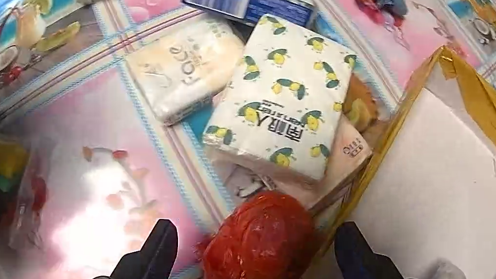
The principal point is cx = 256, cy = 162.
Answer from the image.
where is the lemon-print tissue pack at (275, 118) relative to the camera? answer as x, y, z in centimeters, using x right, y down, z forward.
(0.9, -1.5, 12.5)
